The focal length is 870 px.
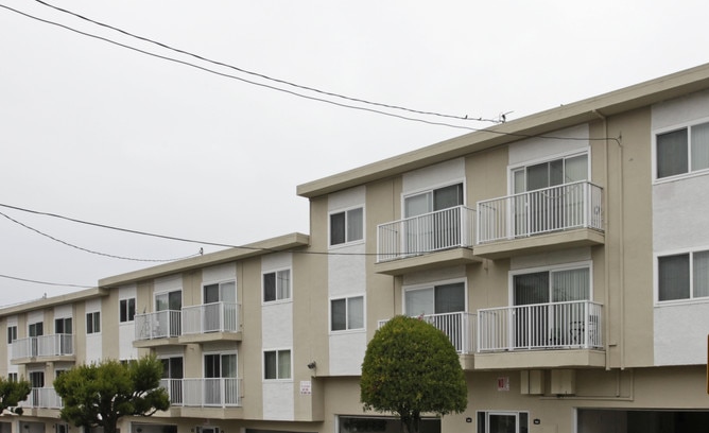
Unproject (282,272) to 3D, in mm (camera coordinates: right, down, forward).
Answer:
(-2408, 1890, 29323)

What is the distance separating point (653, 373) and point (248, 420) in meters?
16.6

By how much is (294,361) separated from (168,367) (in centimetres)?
917

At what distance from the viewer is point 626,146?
19207 mm

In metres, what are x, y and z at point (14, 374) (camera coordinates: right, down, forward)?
(-18.39, 8.55, 47.26)

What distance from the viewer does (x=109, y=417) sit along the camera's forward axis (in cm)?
2910

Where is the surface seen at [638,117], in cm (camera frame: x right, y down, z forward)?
(627, -219, 1908)

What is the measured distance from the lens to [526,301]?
21.1 m

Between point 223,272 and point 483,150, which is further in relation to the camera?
point 223,272

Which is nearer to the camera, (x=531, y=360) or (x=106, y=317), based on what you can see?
(x=531, y=360)

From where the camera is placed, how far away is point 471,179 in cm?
2277

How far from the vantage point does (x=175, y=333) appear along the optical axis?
1341 inches

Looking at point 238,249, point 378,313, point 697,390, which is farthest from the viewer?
point 238,249

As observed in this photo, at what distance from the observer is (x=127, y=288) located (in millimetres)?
38581

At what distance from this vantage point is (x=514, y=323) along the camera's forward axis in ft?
67.3

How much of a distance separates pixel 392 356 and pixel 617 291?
5492 mm

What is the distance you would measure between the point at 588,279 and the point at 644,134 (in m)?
3.48

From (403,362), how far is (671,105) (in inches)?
314

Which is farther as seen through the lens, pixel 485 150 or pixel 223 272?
pixel 223 272

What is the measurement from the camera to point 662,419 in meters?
24.6

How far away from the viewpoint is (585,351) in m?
18.6

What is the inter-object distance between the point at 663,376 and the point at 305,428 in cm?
1363

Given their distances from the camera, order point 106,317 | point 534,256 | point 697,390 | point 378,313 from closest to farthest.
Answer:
point 697,390 < point 534,256 < point 378,313 < point 106,317
